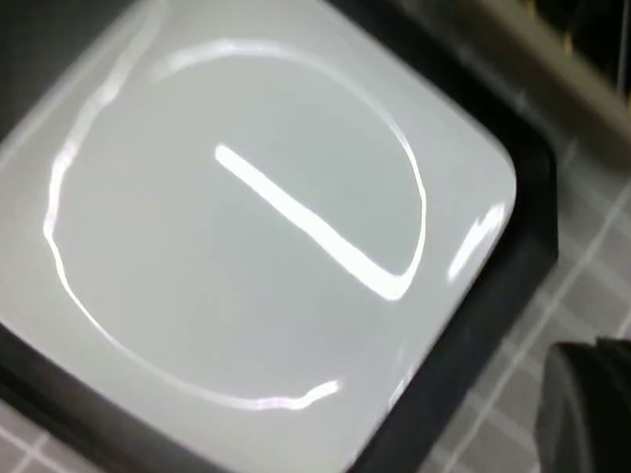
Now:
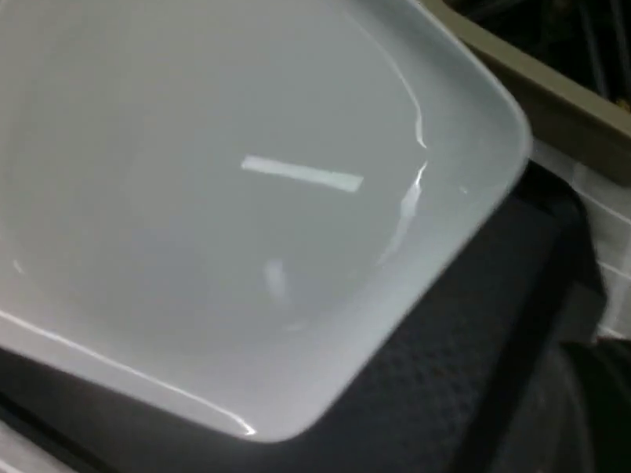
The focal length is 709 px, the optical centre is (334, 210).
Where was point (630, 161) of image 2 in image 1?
[622, 155]
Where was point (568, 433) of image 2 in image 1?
on the gripper
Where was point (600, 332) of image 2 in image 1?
[545, 318]
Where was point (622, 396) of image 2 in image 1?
on the gripper
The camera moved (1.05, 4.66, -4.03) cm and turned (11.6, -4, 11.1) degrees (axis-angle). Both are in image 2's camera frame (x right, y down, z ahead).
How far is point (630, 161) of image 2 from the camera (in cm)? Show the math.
In image 1: (622, 155)
Lens distortion: small
With the camera's turn undone = (622, 155) rotated by (-11.6, 4, -11.1) degrees = (678, 238)
Parallax in y = 238 - 161 = 77 px
Pixels from centre = 238 - 210 = 28 px
Depth = (focal length * move down - pixels from centre * move ahead) / parallax = (709 * 4.66 - 28 * (-4.03)) / 77 = (3303.94 - (-112.84)) / 77 = 3416.78 / 77 = 44.4 cm
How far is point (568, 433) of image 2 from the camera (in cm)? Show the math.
In image 1: it moves with the camera, so can't triangulate
Depth by eye: about 8.7 cm
